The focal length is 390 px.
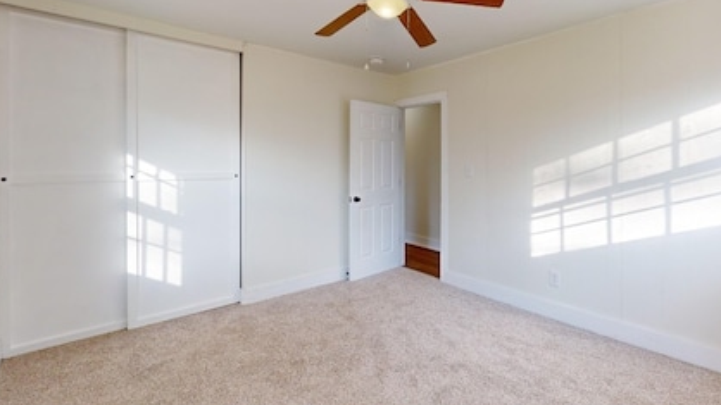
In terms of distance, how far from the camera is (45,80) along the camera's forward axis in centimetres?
295

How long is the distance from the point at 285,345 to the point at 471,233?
6.27ft

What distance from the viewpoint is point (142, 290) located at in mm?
3389

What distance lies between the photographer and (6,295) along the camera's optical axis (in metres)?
2.97

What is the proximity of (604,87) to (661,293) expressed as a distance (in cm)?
148

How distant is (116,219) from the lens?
10.7ft

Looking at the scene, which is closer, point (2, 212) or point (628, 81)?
point (628, 81)

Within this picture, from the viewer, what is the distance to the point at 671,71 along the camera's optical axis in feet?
7.10

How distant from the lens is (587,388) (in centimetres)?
212

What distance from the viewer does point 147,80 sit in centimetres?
324

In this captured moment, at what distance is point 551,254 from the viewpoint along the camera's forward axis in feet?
9.98

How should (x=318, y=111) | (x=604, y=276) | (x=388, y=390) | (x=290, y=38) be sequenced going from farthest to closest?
(x=318, y=111), (x=290, y=38), (x=604, y=276), (x=388, y=390)

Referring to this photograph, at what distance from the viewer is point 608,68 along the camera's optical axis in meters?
2.50

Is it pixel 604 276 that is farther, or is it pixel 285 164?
pixel 285 164

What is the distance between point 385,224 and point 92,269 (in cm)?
259

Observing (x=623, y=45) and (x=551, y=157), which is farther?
(x=551, y=157)

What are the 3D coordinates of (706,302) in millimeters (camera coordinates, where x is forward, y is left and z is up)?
(2160, -2136, -618)

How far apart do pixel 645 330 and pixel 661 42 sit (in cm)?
194

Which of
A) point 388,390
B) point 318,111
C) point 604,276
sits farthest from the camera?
point 318,111

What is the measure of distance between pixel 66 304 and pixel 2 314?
304mm

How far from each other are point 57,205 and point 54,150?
1.25ft

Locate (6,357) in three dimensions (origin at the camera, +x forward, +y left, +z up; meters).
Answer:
(2.97, 2.16, -0.94)

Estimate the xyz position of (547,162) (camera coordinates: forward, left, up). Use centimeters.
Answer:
(300, -157, 33)
